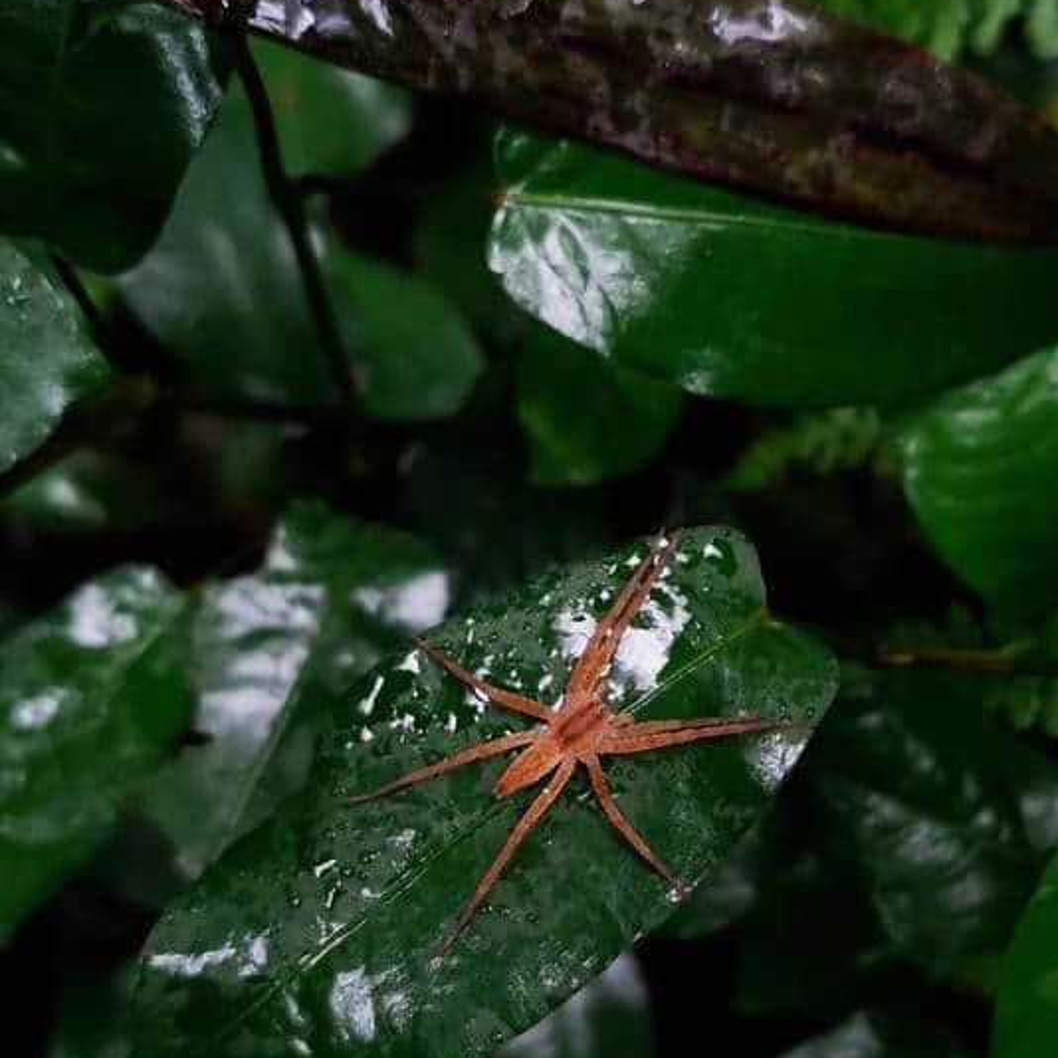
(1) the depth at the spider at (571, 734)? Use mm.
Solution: 249mm
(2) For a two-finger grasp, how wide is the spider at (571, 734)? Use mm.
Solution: 40mm
